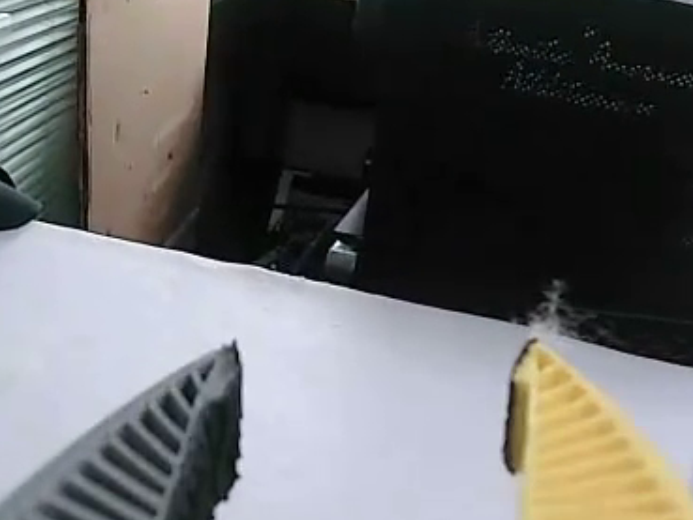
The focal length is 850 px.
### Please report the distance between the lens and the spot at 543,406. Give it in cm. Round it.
Roughly 10 centimeters.

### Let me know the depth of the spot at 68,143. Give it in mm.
Roughly 1083 millimeters.

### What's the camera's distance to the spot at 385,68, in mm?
Roughly 611 millimeters.

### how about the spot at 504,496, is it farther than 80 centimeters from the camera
No.

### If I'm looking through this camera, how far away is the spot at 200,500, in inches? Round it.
Roughly 4 inches.

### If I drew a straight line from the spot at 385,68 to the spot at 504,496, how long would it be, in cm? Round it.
Roughly 32 centimeters.

